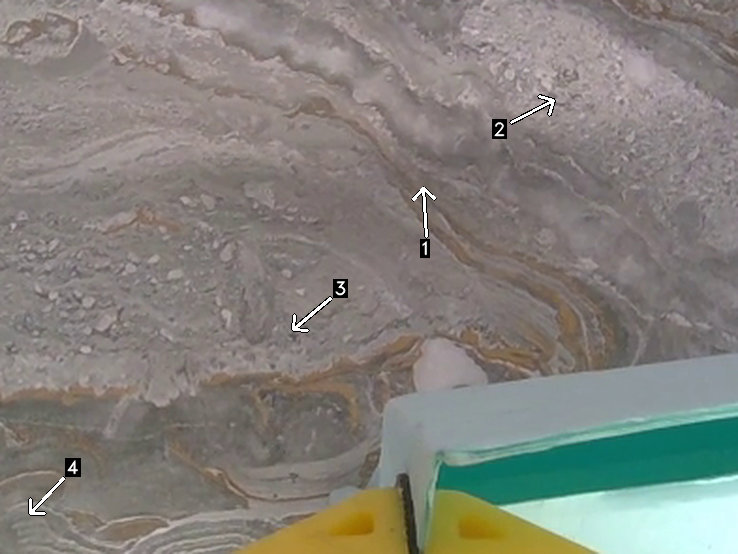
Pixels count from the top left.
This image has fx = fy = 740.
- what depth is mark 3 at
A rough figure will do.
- Roughly 21cm from the viewpoint.
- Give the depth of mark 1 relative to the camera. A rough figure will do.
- Around 23cm.
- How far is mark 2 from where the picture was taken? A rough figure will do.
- Roughly 24cm from the viewpoint.
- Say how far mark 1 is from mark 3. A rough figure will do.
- About 6cm apart.
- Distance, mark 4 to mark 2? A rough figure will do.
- approx 20cm
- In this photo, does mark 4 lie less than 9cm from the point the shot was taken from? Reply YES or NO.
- NO
